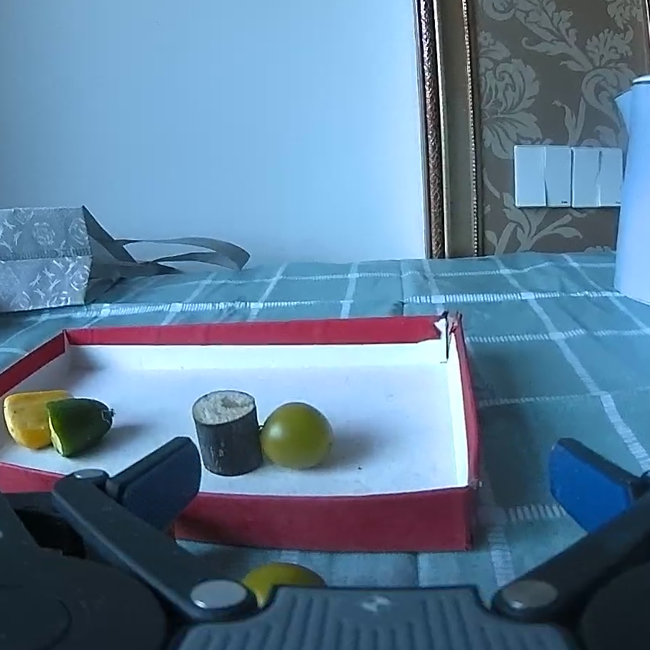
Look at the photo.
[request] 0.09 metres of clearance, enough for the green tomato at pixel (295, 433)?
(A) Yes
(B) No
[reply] A
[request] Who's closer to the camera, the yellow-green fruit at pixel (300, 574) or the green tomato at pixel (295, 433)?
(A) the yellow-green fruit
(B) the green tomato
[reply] A
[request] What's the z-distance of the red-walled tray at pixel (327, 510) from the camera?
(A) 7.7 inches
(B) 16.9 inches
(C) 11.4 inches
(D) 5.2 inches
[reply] A
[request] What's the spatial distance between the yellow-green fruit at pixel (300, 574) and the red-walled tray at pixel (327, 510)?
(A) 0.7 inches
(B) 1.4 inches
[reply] B
